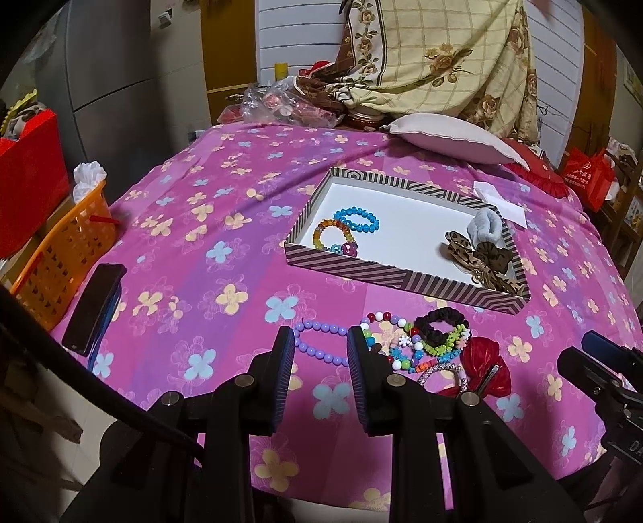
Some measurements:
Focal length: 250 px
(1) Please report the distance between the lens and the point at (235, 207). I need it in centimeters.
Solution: approximately 38.5cm
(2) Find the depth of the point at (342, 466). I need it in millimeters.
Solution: approximately 163mm
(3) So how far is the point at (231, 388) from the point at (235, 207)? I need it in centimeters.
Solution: approximately 36.2cm
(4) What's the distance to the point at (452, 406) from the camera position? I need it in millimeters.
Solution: approximately 66mm
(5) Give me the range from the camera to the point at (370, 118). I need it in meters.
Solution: approximately 0.824m
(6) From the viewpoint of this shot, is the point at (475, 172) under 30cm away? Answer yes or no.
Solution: no
